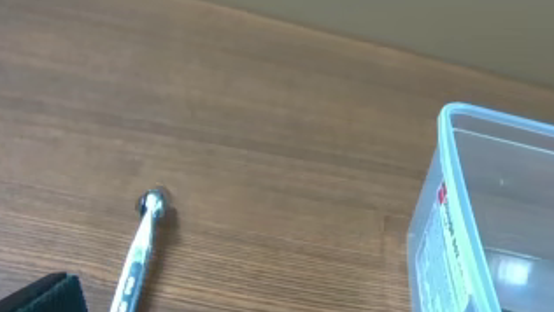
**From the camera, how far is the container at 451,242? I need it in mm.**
258 mm.

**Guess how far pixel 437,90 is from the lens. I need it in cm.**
55.2 cm.

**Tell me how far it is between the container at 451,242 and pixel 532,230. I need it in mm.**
140 mm.

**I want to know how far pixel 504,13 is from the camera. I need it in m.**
0.568 m.

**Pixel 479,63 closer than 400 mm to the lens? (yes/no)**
No.

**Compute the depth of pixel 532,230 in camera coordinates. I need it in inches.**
14.4 in.

